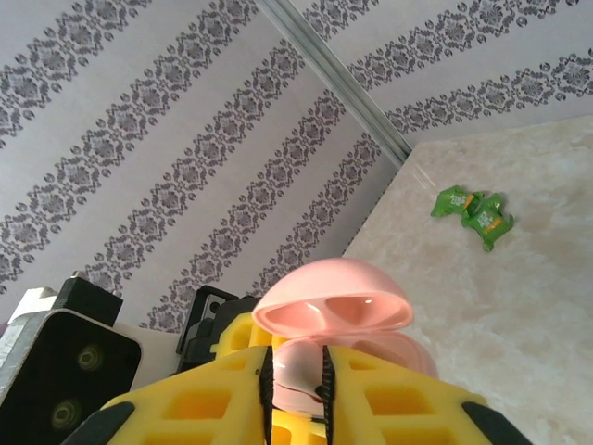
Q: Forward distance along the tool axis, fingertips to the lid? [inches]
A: 0.4 inches
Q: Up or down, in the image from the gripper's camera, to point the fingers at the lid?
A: up
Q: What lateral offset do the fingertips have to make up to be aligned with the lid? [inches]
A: right 0.4 inches
